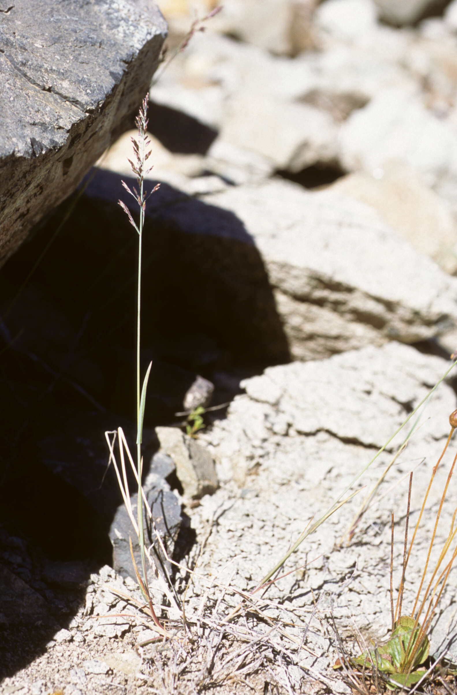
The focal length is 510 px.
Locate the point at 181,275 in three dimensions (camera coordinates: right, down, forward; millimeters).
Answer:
(-212, -325, 2309)

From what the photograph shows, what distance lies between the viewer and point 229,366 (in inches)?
91.4

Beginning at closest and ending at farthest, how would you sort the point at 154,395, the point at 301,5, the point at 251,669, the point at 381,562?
the point at 251,669 → the point at 381,562 → the point at 154,395 → the point at 301,5

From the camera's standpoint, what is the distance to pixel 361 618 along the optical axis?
1477mm

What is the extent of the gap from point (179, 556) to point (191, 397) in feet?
1.99

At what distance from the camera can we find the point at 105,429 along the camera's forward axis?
1.71 metres

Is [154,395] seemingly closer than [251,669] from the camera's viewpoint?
No

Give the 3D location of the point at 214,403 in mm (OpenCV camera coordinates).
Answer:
(-57, 226, 2070)

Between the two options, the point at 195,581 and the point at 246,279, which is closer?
the point at 195,581

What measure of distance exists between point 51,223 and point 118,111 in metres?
0.83

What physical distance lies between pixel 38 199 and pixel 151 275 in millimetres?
949

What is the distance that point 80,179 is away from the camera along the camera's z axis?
64.7 inches

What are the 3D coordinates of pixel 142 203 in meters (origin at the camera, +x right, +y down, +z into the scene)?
(-0.19, -0.32, 1.15)

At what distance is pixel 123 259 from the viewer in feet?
7.23

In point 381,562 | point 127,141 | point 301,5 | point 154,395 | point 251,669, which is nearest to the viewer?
point 251,669

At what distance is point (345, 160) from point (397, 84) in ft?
9.19

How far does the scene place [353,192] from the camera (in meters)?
3.50

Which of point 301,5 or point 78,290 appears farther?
point 301,5

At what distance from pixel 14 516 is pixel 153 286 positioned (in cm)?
114

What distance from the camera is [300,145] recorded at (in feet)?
12.8

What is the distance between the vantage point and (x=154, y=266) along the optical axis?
2.26 metres

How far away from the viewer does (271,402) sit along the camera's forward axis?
2039 millimetres

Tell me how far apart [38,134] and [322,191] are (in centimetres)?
264
